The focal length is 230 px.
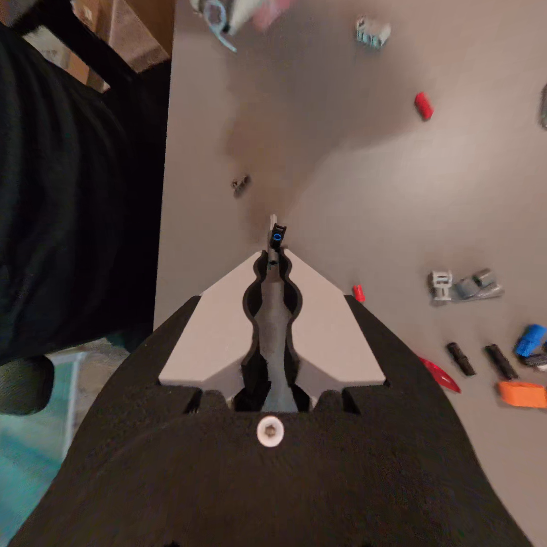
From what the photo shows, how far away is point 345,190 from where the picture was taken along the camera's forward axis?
0.15m

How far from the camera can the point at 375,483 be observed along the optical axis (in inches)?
1.68

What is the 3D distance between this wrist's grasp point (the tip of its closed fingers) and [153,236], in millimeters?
179

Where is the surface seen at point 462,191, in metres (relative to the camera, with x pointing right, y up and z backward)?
(0.104, 0.045, -0.126)

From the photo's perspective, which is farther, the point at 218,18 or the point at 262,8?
the point at 262,8

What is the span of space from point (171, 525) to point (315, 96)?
0.719ft

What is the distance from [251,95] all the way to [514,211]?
195 millimetres

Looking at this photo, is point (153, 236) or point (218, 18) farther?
point (153, 236)

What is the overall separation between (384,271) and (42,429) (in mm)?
2277

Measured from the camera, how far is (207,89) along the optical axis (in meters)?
0.21

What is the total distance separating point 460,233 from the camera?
125mm

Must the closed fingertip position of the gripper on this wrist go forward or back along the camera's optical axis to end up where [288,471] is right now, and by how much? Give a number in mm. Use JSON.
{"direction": "back", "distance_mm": 109}

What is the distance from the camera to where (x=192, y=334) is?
0.08 metres

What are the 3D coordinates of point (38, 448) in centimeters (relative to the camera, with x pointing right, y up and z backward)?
(-150.2, -112.3, -146.9)

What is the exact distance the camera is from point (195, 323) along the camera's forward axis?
0.265 feet

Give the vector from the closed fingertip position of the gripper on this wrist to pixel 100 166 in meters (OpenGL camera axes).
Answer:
(-0.164, 0.086, -0.065)

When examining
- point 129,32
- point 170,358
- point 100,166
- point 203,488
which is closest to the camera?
point 203,488

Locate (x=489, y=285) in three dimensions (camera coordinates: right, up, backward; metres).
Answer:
(0.109, -0.006, -0.116)

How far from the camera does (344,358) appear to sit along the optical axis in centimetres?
6.9

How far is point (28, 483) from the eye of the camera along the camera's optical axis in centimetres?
148.0

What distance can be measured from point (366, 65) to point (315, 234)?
119mm

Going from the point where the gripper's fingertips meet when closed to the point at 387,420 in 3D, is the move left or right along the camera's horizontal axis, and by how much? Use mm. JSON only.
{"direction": "right", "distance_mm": 27}

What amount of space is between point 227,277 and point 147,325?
0.29 metres

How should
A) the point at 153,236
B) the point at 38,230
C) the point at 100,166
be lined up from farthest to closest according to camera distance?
the point at 153,236, the point at 100,166, the point at 38,230

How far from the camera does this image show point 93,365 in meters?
1.36

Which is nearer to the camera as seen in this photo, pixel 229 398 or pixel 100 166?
pixel 229 398

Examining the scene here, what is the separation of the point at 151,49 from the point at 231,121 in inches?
75.26
